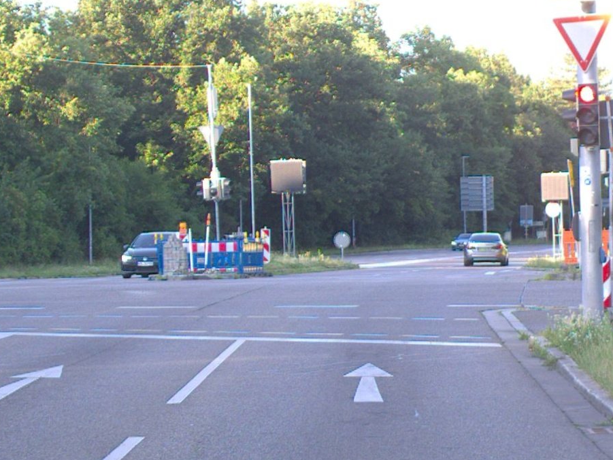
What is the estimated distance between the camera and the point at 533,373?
74.6 feet

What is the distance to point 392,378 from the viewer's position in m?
22.3

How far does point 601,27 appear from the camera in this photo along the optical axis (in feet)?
98.4

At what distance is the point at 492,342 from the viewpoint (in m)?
27.8

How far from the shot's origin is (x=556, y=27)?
2985cm

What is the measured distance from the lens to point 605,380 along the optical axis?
21159 mm
